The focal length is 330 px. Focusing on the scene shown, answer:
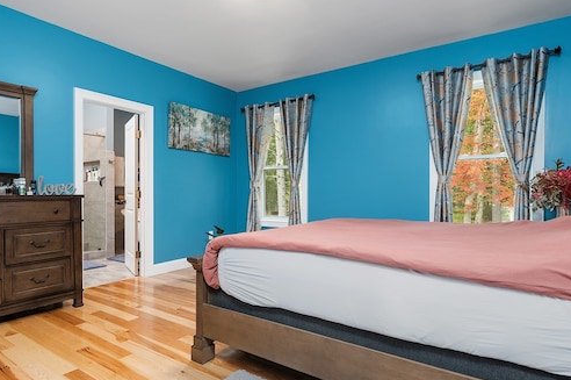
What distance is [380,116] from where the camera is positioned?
4005mm

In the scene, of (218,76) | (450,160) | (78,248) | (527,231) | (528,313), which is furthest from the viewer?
(218,76)

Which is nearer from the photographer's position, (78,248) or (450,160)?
(78,248)

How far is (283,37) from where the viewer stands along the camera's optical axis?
340 centimetres

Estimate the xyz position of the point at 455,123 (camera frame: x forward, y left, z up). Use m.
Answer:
(3.51, -1.72, 0.67)

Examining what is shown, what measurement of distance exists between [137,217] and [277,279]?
2.93 meters

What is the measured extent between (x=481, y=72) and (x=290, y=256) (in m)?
3.08

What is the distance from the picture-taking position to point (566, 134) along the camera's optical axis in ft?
10.3

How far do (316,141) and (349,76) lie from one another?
2.93 feet

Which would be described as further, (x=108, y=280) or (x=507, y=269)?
(x=108, y=280)

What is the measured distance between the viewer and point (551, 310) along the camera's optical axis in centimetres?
105

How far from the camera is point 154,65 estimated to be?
4.00m

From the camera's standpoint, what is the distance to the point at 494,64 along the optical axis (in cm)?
334

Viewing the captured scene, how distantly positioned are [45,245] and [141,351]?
1.38m

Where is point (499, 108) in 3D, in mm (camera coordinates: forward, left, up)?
(3312, -2037, 772)

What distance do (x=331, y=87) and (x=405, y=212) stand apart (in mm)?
1828

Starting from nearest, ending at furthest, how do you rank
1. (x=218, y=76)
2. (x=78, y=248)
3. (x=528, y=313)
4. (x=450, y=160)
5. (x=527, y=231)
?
1. (x=528, y=313)
2. (x=527, y=231)
3. (x=78, y=248)
4. (x=450, y=160)
5. (x=218, y=76)

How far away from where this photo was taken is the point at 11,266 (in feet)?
7.97

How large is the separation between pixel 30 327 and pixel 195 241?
229 cm

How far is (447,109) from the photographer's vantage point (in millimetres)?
3532

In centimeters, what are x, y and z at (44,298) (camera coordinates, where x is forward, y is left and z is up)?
(261, 201, -90)

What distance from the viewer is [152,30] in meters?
3.21

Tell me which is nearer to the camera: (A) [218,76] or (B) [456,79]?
(B) [456,79]
